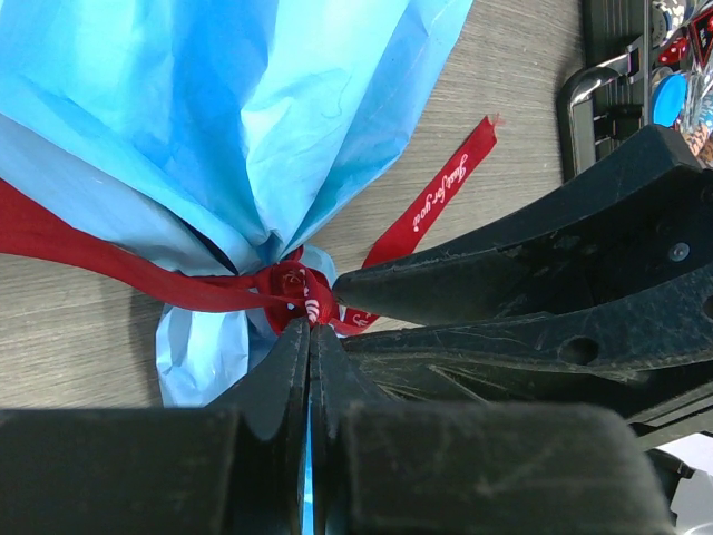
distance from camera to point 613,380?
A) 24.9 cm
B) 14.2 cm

B

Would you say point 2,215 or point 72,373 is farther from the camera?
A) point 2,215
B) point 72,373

B

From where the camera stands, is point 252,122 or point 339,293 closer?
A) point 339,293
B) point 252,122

B

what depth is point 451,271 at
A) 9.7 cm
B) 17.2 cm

B

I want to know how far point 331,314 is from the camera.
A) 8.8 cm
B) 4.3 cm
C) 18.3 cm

C

